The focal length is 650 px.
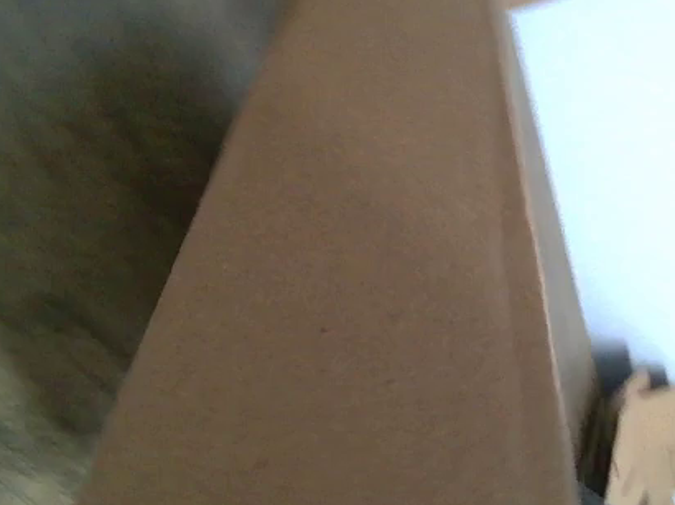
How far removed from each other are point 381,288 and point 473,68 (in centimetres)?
5.9

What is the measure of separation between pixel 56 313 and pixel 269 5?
5.25 inches

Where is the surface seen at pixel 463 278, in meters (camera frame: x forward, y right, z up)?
(0.084, 0.016, -0.003)

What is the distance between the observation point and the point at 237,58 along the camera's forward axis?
21.4cm

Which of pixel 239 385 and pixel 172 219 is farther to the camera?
pixel 172 219

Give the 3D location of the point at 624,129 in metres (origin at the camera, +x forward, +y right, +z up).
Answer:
(0.502, 0.222, 0.095)

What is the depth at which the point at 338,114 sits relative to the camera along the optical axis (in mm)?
111

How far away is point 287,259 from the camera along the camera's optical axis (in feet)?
0.28

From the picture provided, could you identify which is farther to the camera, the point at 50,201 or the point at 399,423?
the point at 50,201

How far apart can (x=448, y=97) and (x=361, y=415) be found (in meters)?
0.07

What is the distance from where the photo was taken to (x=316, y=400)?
2.79 inches

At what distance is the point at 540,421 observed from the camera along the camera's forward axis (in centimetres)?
6.9

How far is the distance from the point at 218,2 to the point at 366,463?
0.18m

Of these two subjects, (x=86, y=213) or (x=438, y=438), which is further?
(x=86, y=213)

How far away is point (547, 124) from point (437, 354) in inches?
19.35

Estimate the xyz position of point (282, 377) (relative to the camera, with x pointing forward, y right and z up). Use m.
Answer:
(0.073, -0.006, -0.014)

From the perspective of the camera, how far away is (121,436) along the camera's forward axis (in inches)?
2.64

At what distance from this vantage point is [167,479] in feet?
0.21

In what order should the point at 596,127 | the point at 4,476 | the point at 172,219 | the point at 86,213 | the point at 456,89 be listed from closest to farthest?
the point at 456,89, the point at 4,476, the point at 86,213, the point at 172,219, the point at 596,127

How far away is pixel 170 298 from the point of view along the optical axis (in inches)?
3.17

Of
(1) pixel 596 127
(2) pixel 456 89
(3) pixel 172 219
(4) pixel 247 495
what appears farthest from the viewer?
(1) pixel 596 127

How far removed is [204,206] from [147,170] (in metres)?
0.10

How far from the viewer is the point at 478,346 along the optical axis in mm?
76
